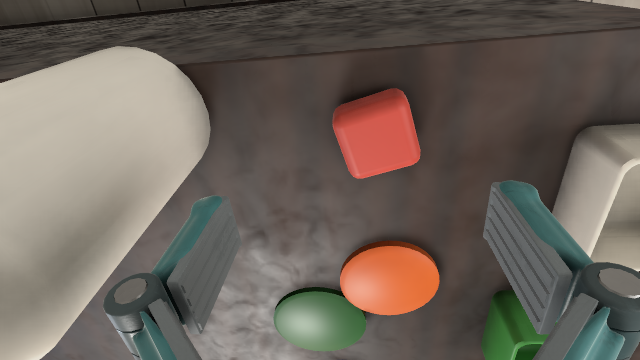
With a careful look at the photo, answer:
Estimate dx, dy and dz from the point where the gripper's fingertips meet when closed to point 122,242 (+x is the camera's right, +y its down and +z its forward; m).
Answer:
(-0.106, 0.016, 0.026)

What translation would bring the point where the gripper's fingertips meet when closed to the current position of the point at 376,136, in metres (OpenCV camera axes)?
(0.022, -0.041, 0.085)

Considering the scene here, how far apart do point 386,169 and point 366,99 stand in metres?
0.048

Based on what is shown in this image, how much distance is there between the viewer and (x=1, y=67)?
1.303ft

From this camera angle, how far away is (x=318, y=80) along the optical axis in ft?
0.767

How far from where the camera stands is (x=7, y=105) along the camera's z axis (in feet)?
0.452

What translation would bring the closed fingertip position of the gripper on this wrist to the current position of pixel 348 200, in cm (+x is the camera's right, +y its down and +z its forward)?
(0.9, 0.4, 14.8)

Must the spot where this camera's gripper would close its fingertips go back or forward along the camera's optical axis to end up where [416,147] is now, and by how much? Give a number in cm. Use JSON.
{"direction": "forward", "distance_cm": 9.0}

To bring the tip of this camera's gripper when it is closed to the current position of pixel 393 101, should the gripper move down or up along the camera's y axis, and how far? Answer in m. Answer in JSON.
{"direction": "up", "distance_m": 0.061}

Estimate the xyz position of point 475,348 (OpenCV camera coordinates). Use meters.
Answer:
(0.166, 0.180, 0.370)

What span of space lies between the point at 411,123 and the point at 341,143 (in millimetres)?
46

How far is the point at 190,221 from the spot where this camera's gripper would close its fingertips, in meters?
0.061

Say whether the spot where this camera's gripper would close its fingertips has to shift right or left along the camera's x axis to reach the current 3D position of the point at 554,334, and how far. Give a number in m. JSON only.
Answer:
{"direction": "right", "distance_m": 0.035}

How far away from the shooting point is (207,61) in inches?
9.27

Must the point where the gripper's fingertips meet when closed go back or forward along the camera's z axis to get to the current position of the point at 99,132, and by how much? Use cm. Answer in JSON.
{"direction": "forward", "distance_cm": 2.1}

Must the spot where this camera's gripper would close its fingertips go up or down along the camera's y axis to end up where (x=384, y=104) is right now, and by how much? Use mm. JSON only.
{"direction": "up", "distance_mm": 59}

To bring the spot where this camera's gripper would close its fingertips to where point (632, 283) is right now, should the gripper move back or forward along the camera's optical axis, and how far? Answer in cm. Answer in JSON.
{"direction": "back", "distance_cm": 5.6}

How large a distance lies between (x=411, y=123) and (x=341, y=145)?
0.152ft

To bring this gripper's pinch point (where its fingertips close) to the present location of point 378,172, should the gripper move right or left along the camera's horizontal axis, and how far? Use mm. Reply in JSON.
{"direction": "right", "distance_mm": 26}

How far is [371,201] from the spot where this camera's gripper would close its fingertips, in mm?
149
